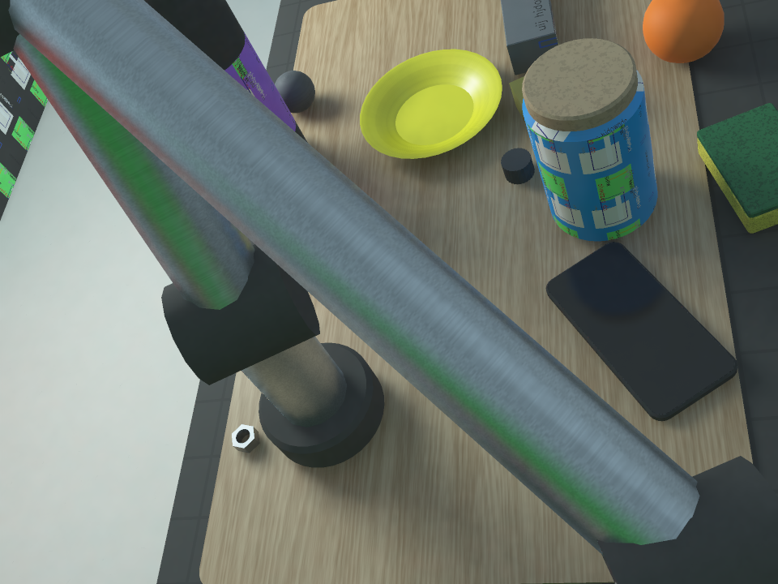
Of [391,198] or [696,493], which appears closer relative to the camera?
[696,493]

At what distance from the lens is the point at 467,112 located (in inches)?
33.47

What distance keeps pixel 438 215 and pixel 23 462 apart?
1277 mm

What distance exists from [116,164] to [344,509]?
0.310 metres

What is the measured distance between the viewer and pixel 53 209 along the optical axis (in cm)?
214.9

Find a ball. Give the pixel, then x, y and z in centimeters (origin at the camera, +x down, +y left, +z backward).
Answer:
(296,90), at (-20.3, 9.3, -90.1)

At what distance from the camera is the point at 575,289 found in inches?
27.51

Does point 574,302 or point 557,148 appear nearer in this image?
point 557,148

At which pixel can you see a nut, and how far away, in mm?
(241,434), 729 mm

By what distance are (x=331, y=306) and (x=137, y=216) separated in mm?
163

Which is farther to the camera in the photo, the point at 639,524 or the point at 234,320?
the point at 234,320

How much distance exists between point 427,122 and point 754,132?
0.298m

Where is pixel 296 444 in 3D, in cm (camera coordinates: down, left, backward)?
(11.4, 7.0, -67.1)

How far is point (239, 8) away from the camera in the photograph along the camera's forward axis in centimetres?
236.5

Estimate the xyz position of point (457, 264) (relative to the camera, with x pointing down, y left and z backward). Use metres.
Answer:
(-0.024, -0.058, -0.760)

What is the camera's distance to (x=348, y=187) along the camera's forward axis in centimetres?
43.1

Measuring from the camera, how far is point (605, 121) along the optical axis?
617mm

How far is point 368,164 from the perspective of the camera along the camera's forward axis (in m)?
0.860

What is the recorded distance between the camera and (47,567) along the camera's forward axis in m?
1.591
